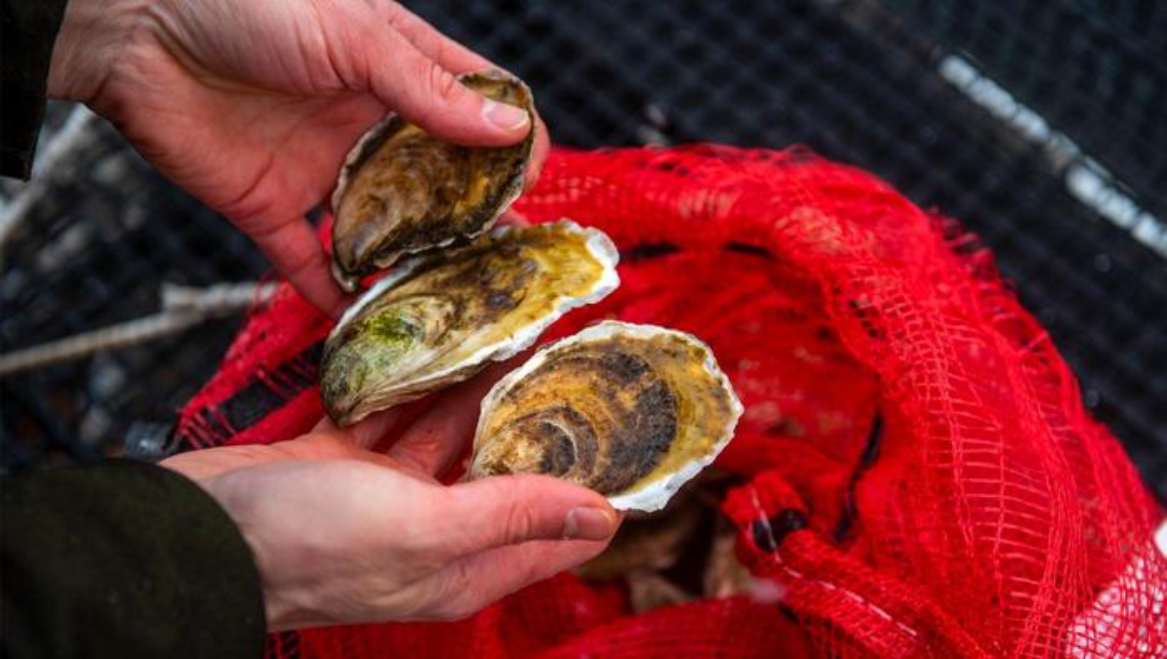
Prompt: I'd like the distance from the camera to the oyster @ column 460, row 314.
Response: 431 millimetres

Prompt: Depth-wise, which is further back, the spot at column 254, row 145 or the spot at column 15, row 234?
Response: the spot at column 15, row 234

Prompt: Estimate depth: the spot at column 249, row 404.
Response: 458 millimetres

